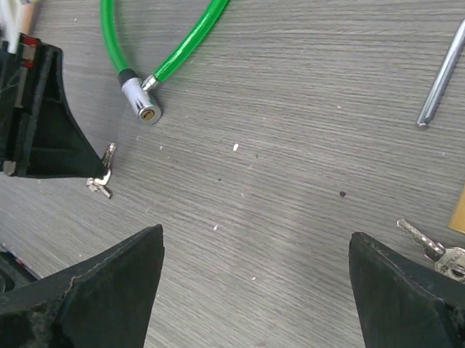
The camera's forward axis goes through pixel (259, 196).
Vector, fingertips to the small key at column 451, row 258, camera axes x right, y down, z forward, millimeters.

(103, 15, 38)

